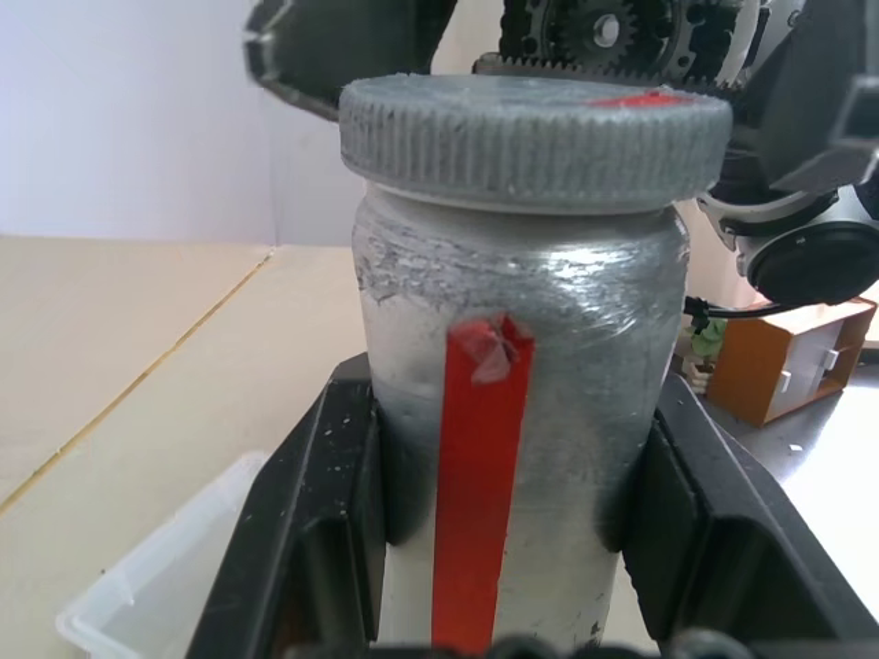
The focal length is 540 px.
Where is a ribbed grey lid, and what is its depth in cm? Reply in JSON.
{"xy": [534, 135], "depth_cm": 5.2}
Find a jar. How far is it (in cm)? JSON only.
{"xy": [514, 413], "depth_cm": 6.0}
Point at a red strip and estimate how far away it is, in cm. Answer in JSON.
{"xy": [477, 479], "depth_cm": 6.4}
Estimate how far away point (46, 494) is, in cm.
28.6
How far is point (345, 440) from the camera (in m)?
0.07
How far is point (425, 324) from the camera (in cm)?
6.2
